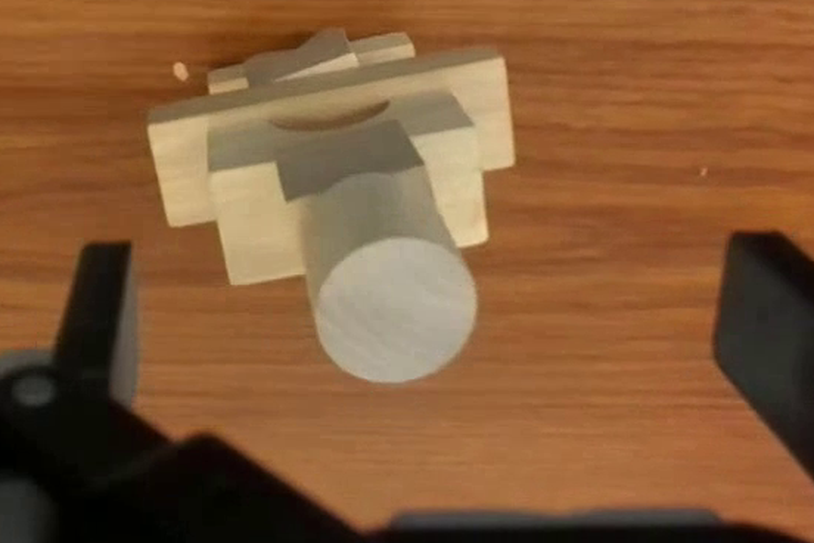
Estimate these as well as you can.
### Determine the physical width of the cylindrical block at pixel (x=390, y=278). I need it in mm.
27 mm

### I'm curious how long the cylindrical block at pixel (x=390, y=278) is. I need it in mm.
40 mm

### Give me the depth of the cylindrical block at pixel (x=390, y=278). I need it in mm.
186 mm

